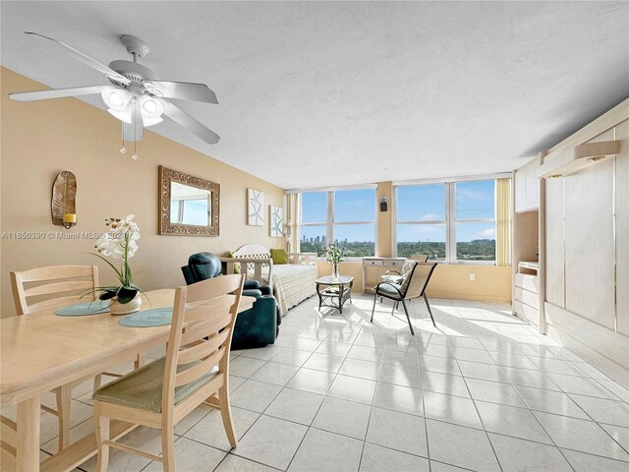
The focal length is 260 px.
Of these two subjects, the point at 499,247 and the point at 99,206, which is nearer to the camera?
the point at 99,206

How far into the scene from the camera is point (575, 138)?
8.74 ft

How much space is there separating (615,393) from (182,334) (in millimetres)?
2993

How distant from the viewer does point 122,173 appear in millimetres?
2775

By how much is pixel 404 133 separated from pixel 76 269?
10.8 feet

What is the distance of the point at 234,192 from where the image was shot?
4574 millimetres

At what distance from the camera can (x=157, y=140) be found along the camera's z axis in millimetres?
3164

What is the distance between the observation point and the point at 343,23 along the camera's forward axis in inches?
60.8

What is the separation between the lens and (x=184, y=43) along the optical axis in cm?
170

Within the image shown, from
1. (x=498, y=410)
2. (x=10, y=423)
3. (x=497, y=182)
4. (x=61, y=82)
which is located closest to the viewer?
(x=10, y=423)

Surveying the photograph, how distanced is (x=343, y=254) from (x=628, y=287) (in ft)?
12.6

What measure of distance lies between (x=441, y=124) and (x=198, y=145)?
10.0 feet

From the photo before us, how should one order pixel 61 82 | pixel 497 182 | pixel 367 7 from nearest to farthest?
pixel 367 7 < pixel 61 82 < pixel 497 182

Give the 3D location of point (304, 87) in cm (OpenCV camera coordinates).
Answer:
(-9, -124, 217)

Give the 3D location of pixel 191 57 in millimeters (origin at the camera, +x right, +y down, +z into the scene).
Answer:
(-865, -1251, 1821)

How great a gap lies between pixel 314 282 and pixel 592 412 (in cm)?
388

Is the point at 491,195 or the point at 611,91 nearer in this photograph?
the point at 611,91

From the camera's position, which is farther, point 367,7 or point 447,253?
point 447,253

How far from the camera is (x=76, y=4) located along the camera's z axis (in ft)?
4.65

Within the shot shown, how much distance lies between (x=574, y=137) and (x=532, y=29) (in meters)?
1.78

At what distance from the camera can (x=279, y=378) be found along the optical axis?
212cm

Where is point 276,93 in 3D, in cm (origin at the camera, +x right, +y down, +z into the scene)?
(-33, -124, 227)

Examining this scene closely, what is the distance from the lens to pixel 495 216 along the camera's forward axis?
500 cm
